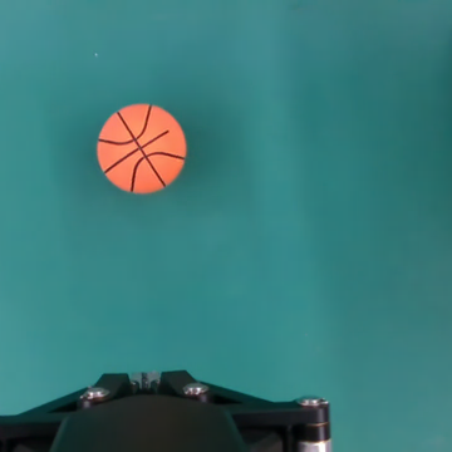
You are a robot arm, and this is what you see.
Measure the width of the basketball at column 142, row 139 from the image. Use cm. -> Approx. 5.8 centimetres.
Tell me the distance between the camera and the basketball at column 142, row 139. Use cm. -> Approx. 36.4 centimetres.
